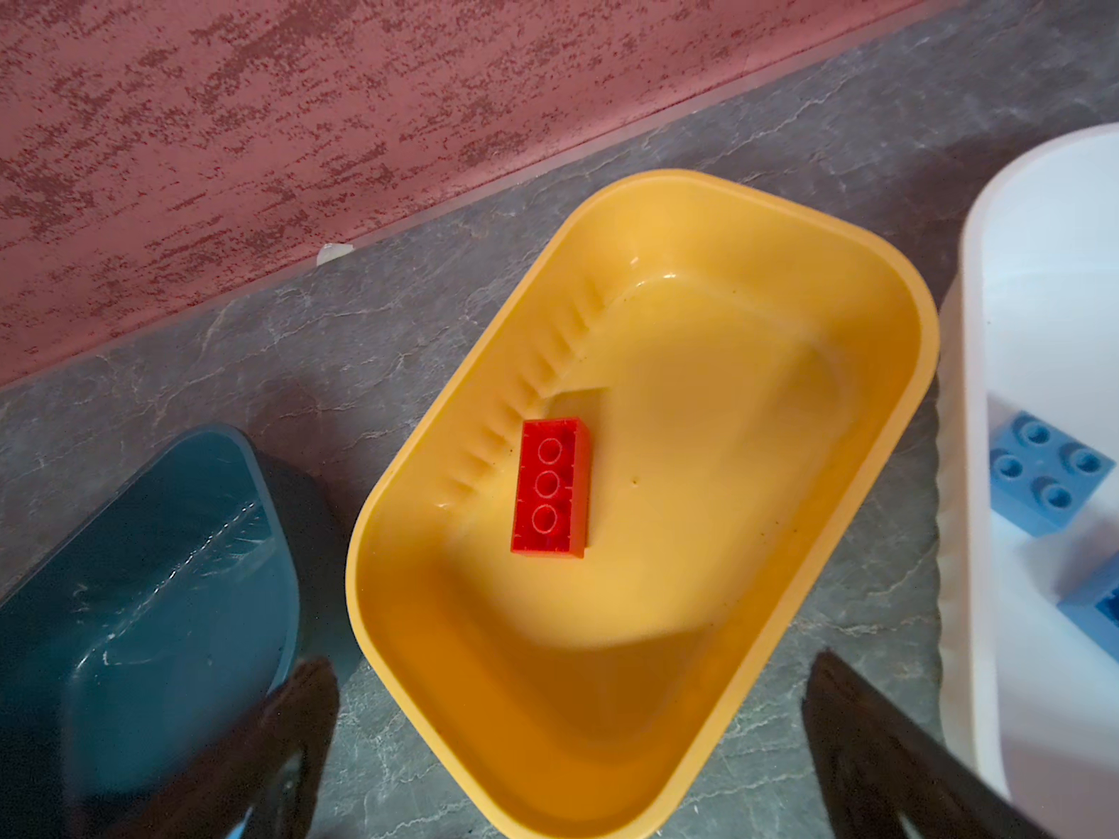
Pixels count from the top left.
Would it be wrong to call the yellow tub at pixel column 711, row 321 the smaller one compared with the red lego at pixel column 555, row 441? Answer: Yes
If the red lego at pixel column 555, row 441 tows the blue lego at pixel column 1048, row 471 behind it, which way is the pair heading in the image, left or right? Answer: Left
In which direction, rightward or leftward from the camera, would a sideways sweep of the blue lego at pixel column 1048, row 471 bring it into contact with the red lego at pixel column 555, row 441? Answer: Leftward
Is it false that the yellow tub at pixel column 711, row 321 is bigger than the red lego at pixel column 555, row 441 in real life? Answer: No
